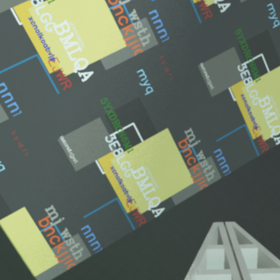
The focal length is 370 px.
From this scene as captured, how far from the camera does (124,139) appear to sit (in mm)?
185

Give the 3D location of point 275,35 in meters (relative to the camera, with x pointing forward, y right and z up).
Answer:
(0.194, 0.072, 0.056)

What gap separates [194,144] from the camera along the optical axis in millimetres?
194

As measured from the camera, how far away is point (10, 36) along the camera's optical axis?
168 millimetres

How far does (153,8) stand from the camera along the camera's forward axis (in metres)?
0.179

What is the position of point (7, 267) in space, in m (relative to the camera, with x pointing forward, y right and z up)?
(0.251, -0.086, -0.083)

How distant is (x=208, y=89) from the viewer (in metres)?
0.191

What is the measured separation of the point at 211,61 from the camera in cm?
18.9

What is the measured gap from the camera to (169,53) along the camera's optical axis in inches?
7.23

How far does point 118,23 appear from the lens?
17.7 centimetres

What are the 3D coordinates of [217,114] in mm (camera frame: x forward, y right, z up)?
(194, 41, 13)

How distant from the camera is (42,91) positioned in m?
0.174
